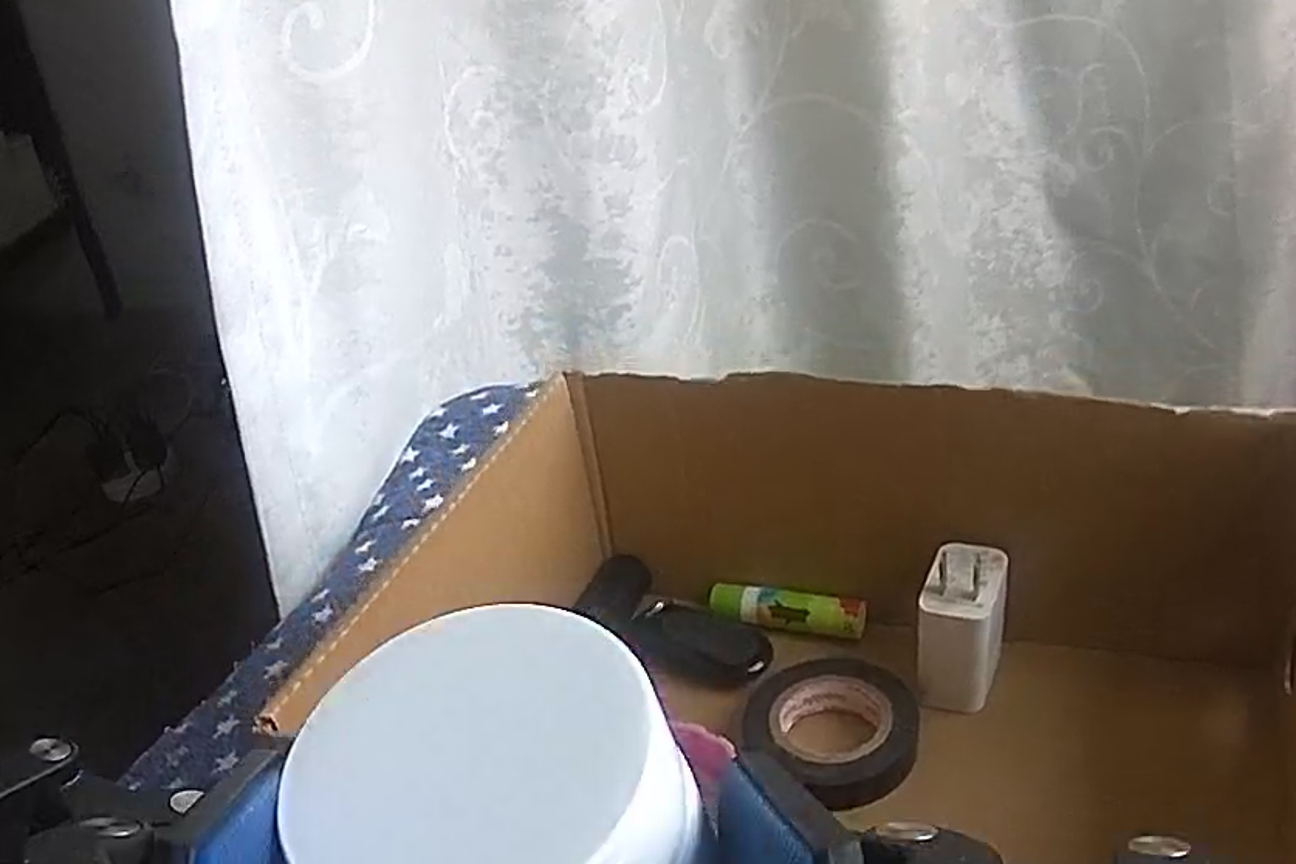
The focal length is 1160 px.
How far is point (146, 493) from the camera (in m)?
1.655
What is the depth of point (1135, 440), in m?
0.359
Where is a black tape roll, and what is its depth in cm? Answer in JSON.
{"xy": [832, 726], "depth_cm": 40.5}
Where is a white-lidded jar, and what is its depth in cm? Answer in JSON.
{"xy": [504, 807], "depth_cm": 10.9}
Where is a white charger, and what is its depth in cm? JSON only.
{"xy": [960, 606], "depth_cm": 38.3}
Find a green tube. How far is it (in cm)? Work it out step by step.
Position in the image: (785, 606)
Endpoints: (704, 595), (866, 624)
Size in the image = √((866 − 704)² + (624 − 595)²) = 165 px
Physical size ≈ 6.8 cm
Depth = focal length × physical size / size in the image = 1160 × 6.8 / 165 = 47.8 cm
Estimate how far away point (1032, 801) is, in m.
0.360
